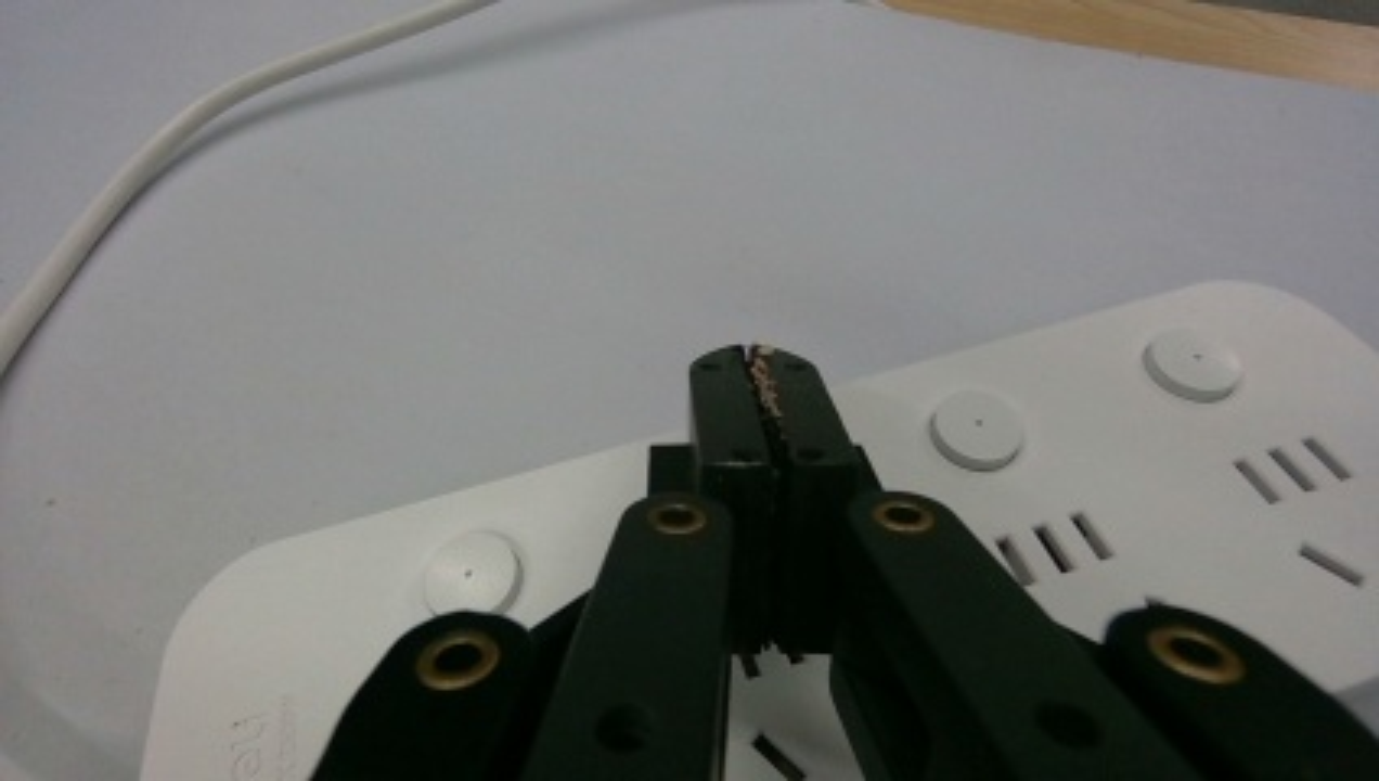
**Question:** Sliding the camera sideways to centre the white power strip, which way should it move, right or left?
**Answer:** Right

**Question:** With x growing to the right, is centre_x minus the white power strip's x greater than zero?
**Answer:** No

